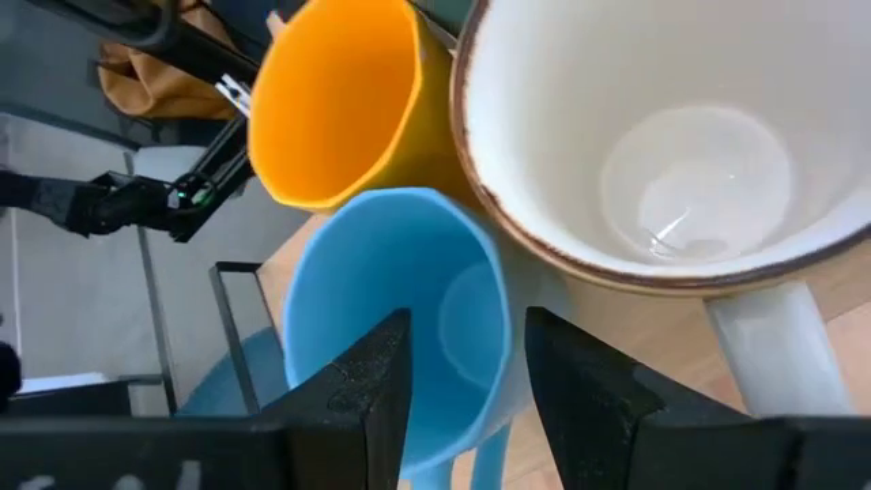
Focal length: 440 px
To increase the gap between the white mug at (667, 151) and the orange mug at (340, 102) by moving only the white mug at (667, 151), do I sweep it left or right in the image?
Right.
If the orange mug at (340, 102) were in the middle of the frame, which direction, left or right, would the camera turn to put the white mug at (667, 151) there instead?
Right.
